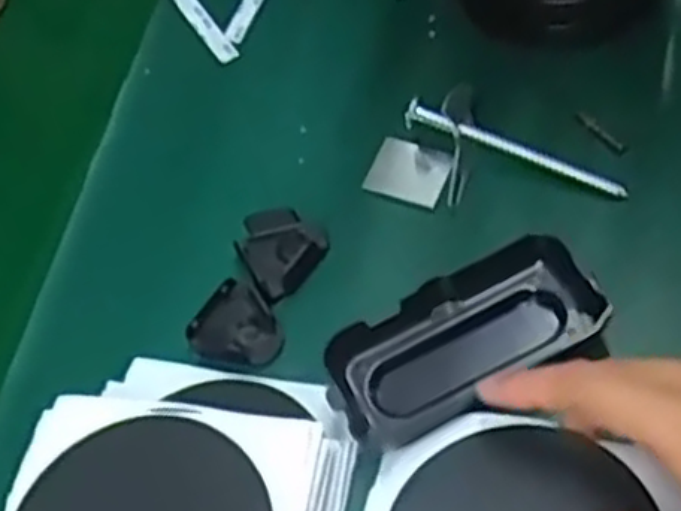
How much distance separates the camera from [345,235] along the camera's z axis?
0.435 metres

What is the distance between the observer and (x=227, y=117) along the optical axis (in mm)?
488

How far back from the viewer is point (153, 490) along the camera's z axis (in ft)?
1.154

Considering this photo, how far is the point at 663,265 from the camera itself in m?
0.410

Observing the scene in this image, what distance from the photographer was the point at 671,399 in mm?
303

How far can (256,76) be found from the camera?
19.56 inches

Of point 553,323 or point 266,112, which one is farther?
point 266,112

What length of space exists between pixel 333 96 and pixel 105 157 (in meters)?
0.117

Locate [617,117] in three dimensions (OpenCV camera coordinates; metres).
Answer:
(0.126, -0.063, 0.440)

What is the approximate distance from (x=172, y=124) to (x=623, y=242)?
0.227 meters

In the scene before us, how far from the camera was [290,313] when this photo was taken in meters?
0.423

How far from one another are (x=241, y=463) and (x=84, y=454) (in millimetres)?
60

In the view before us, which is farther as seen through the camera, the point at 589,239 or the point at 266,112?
the point at 266,112

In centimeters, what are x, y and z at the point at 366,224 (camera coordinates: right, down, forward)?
(1.2, -1.4, 43.5)

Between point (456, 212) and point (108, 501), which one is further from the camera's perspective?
point (456, 212)

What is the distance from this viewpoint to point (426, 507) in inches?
13.60

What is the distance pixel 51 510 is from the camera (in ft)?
1.160

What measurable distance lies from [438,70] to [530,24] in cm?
4.9

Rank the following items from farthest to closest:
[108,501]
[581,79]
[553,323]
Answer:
1. [581,79]
2. [553,323]
3. [108,501]

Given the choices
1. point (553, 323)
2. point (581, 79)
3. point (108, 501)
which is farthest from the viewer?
point (581, 79)

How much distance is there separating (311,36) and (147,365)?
189 mm

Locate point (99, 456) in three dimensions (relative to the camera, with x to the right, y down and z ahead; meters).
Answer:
(-0.087, 0.073, 0.360)

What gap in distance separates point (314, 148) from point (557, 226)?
0.121 m
